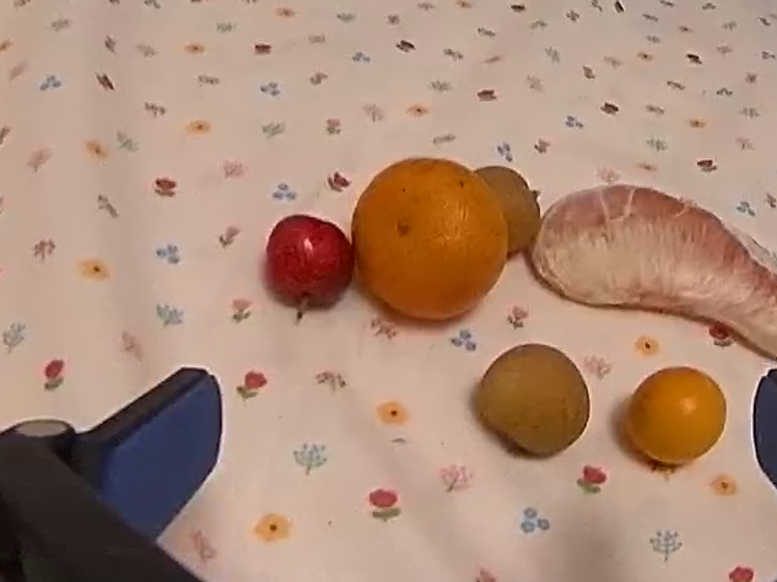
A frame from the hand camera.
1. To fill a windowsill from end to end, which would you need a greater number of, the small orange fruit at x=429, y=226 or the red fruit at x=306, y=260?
The red fruit
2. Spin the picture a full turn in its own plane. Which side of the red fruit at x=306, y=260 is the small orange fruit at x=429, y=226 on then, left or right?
Right
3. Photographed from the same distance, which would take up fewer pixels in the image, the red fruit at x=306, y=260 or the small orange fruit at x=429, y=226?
The red fruit
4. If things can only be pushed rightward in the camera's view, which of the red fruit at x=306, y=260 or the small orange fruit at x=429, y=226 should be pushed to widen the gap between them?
The small orange fruit
